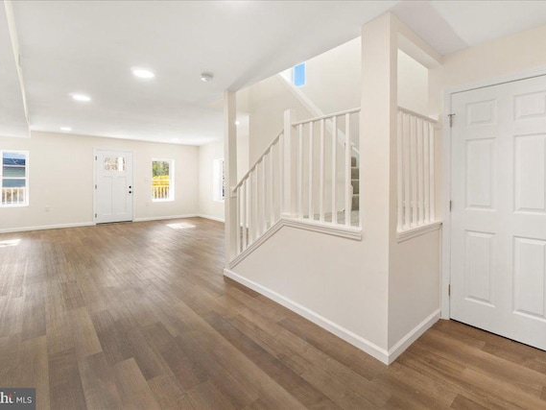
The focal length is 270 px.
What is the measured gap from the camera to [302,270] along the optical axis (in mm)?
2452

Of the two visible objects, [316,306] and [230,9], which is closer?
[230,9]

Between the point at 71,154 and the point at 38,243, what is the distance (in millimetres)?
2731

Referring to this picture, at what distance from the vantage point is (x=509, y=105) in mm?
2020

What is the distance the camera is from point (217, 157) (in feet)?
27.1

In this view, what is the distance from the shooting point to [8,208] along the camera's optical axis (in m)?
6.36

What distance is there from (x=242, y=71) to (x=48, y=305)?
2982 mm

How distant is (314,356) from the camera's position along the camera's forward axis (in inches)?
73.8

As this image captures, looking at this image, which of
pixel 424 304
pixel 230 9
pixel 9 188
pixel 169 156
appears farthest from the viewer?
pixel 169 156

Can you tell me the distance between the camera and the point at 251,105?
463 centimetres

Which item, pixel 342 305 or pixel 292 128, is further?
pixel 292 128

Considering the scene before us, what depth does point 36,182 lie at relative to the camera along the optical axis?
21.8 feet

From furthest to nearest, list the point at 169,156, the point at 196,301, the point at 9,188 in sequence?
the point at 169,156, the point at 9,188, the point at 196,301

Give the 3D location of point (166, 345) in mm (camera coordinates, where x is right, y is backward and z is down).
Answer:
(-775, -2015, 1022)

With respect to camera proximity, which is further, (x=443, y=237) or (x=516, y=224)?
(x=443, y=237)

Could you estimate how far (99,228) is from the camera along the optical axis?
23.0 feet

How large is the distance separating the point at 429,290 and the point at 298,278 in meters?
1.10

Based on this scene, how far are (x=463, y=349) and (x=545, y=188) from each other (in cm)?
127

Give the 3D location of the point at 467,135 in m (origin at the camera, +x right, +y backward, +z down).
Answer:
(1.60, -2.23, -0.57)

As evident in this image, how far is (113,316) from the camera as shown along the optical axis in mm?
2453

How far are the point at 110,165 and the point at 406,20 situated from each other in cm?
791

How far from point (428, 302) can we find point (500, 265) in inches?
23.8

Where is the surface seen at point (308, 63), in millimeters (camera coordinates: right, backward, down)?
(613, -4695, -2416)
